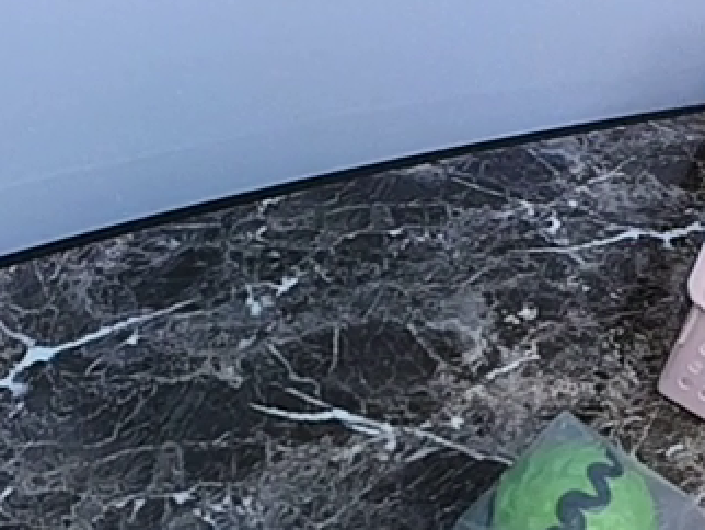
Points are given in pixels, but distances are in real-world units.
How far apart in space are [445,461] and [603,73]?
464 mm

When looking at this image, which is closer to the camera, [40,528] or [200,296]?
[40,528]

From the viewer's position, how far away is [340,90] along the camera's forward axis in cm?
55.9

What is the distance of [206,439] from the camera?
0.383m

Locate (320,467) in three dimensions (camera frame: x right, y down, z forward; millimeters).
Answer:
(-16, 105, 379)

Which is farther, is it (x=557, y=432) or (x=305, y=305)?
(x=305, y=305)

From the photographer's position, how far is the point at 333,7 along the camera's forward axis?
511 mm

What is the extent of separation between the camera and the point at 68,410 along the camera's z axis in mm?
385

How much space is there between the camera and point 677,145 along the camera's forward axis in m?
0.694

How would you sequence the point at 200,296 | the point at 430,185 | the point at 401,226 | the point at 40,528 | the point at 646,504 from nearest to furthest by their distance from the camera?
the point at 646,504 < the point at 40,528 < the point at 200,296 < the point at 401,226 < the point at 430,185

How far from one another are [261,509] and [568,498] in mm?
152

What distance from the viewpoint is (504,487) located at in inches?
12.39

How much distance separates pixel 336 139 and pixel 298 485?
30.1 cm

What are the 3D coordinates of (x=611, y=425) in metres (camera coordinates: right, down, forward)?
(0.155, 0.093, 0.421)

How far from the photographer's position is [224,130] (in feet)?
1.736

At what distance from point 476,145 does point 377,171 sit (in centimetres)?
10.3

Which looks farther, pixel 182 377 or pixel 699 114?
pixel 699 114

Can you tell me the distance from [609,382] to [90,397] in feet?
1.019

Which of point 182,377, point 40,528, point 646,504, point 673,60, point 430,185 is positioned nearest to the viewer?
point 646,504

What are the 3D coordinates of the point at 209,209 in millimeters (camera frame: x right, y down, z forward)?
(-101, -40, 527)

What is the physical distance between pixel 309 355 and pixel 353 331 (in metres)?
0.033

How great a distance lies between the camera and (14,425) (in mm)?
372

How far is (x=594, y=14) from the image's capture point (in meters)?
0.639
